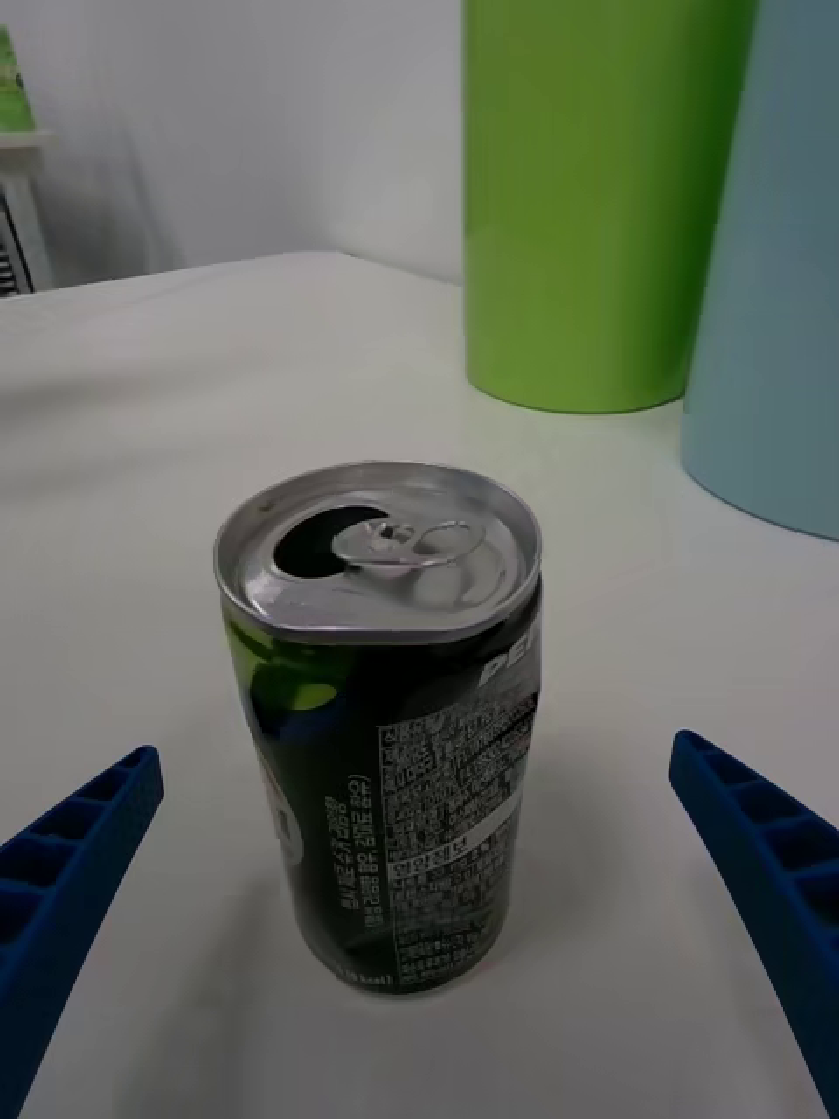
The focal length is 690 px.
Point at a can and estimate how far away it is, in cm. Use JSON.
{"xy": [395, 820], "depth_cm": 11.0}
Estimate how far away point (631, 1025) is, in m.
0.142
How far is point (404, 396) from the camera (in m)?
0.435
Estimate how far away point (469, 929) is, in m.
0.140
